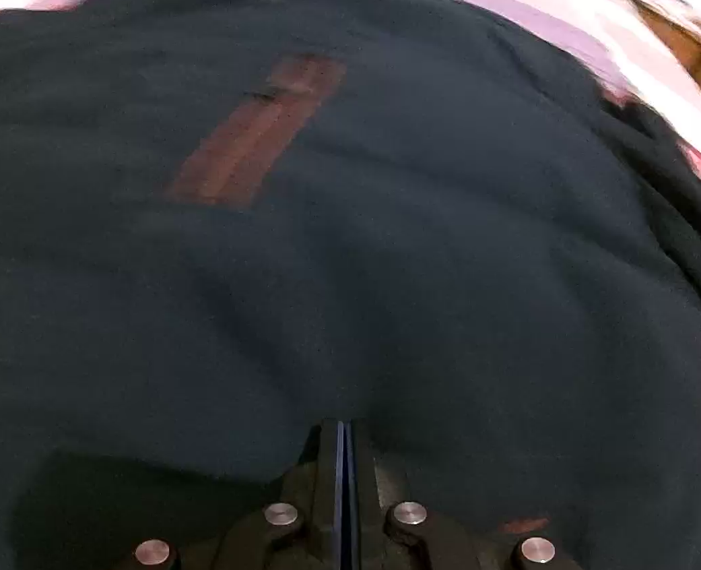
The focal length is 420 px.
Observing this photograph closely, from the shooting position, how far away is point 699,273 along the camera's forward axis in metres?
0.194

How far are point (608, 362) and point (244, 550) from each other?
0.169m

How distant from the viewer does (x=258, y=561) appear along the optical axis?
61 millimetres

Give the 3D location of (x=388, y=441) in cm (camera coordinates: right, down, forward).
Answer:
(1.3, 5.4, 13.6)

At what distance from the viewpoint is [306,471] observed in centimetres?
9.3

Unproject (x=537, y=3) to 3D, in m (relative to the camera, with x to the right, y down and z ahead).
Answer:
(0.296, -0.462, 0.501)

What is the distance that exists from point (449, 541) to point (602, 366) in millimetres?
133

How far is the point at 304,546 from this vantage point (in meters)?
0.070

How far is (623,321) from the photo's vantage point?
0.556 ft

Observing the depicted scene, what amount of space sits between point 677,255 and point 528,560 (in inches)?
9.32

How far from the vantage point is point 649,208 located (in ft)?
0.715

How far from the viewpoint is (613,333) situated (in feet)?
0.548

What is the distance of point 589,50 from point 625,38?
0.284m

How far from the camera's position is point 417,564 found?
64mm

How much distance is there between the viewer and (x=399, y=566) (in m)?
0.064

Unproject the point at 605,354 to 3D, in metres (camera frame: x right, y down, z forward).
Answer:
(0.117, 0.029, 0.162)
